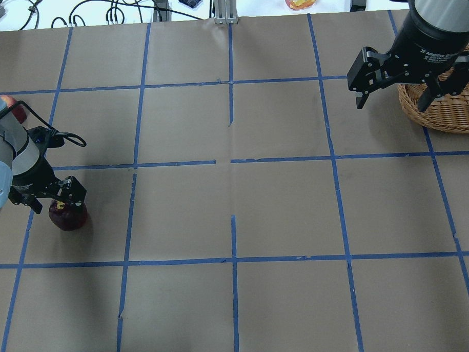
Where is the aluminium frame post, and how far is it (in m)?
(225, 11), 1.027 m
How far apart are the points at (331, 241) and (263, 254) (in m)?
0.15
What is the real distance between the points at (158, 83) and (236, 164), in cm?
33.2
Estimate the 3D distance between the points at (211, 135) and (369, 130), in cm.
39.9
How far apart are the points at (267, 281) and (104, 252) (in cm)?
36.7
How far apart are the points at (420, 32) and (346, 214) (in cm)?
49.3
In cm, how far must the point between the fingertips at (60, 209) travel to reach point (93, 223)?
8.5
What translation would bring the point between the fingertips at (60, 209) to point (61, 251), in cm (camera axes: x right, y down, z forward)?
-0.8, 9.9, 2.6
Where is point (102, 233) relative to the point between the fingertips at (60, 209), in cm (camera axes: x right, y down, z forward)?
7.6, 6.2, 4.5
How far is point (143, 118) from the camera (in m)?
0.95
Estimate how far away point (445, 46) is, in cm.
39.0
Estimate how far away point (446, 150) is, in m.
0.87
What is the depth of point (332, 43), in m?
1.02
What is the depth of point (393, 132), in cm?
89.6
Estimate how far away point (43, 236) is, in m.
0.83
